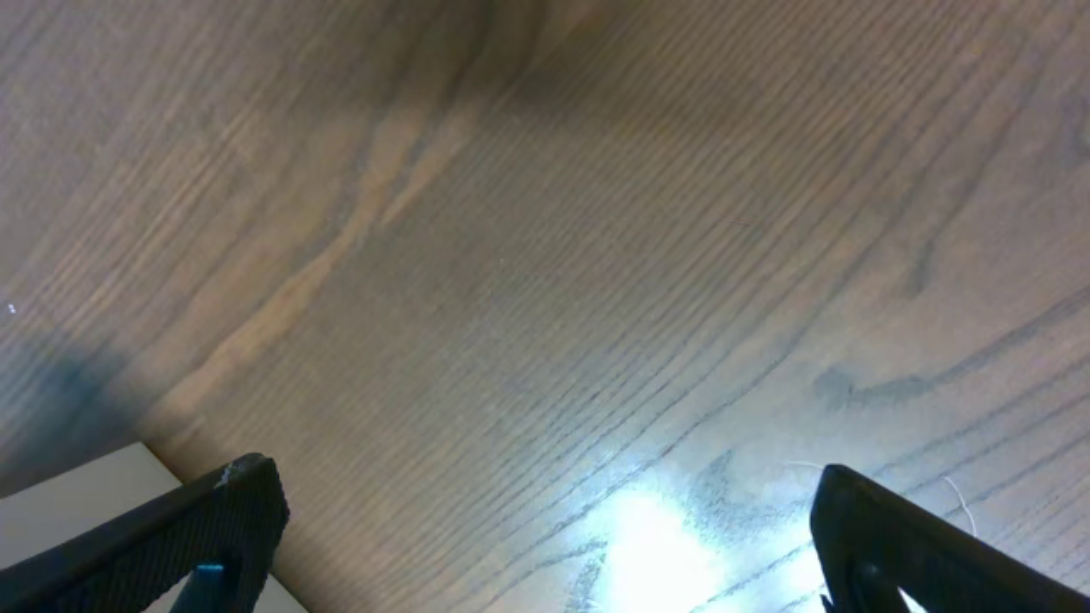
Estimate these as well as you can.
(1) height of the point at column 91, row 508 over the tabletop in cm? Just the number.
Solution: 4.6
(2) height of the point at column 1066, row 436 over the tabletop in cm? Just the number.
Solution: 0.0
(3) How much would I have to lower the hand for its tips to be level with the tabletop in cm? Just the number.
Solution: 15.7
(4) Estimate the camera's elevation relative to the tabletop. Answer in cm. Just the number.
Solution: 24.6
